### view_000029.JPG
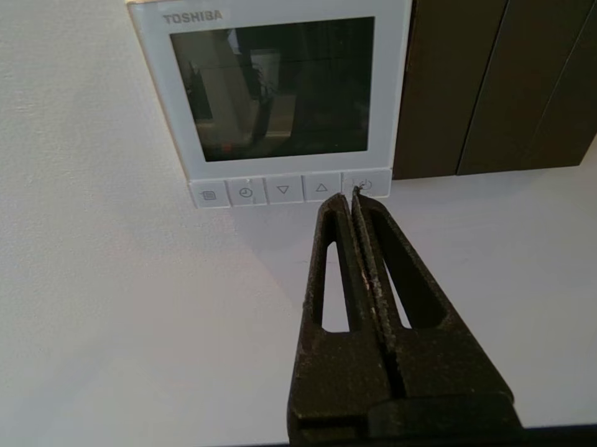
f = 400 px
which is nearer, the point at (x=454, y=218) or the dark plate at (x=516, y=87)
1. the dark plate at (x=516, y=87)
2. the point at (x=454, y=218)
1
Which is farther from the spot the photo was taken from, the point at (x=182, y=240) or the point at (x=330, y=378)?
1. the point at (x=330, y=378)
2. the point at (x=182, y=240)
2
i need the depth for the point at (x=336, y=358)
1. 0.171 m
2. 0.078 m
2
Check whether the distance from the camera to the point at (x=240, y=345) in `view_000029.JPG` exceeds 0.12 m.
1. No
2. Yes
2
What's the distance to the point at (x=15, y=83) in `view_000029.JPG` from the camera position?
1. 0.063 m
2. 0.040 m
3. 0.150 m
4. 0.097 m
3
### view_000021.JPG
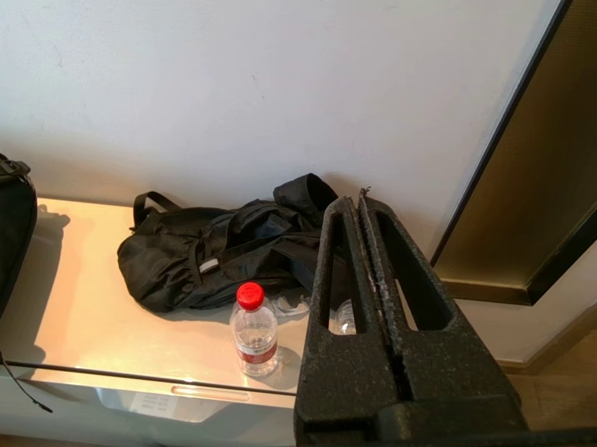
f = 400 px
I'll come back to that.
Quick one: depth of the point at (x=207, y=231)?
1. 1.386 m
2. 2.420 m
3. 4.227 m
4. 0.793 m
4
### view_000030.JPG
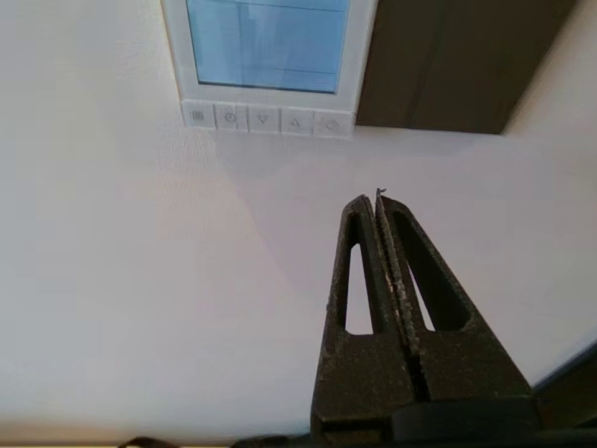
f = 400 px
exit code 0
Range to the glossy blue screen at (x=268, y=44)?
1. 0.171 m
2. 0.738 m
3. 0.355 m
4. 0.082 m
1
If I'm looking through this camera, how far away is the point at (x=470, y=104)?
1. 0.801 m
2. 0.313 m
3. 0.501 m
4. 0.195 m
4
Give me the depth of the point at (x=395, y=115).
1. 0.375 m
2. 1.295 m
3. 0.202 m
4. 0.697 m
3
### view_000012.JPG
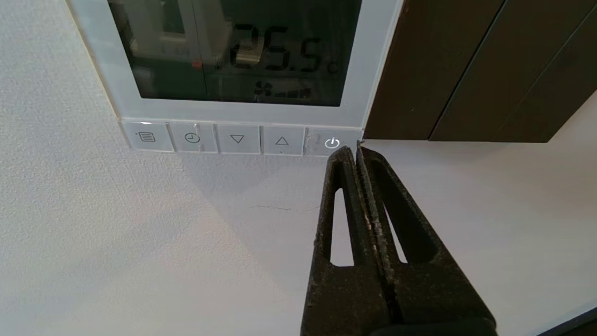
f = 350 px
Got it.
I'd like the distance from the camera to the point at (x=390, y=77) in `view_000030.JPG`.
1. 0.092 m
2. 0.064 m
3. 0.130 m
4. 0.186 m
4
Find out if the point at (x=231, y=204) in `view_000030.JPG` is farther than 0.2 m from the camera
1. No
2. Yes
2
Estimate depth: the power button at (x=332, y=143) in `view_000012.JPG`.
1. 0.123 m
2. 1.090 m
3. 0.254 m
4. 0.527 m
1
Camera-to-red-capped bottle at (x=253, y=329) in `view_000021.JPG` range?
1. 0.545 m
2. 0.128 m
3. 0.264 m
1
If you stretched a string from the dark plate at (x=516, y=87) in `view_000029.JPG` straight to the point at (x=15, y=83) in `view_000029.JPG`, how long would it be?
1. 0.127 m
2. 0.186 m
2
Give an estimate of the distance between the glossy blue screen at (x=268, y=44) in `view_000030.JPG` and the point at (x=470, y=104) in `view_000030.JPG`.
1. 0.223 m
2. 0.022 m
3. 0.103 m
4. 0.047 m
3
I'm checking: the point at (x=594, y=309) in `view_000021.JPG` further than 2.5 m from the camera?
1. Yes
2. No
2
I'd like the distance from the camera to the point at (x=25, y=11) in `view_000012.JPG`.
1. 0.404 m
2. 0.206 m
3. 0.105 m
3
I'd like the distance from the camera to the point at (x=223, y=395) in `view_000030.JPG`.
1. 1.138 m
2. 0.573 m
2
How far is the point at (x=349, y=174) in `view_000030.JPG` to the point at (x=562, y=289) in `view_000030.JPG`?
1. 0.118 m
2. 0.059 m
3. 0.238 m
3
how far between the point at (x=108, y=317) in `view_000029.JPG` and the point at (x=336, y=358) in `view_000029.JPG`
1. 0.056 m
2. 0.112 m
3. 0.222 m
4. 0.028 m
3
